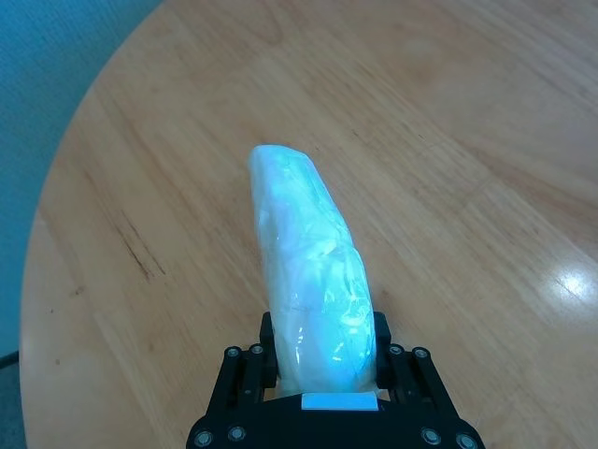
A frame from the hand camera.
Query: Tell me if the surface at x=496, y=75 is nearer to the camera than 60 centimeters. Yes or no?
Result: Yes.
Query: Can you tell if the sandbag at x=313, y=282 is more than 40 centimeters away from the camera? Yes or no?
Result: No.
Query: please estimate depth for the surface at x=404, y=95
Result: I'd say 23.7 centimeters.
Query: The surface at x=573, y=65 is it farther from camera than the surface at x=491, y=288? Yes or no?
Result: Yes.
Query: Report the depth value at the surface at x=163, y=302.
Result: Looks like 19.8 centimeters.
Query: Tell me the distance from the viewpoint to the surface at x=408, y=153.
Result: It's 22.1 centimeters away.
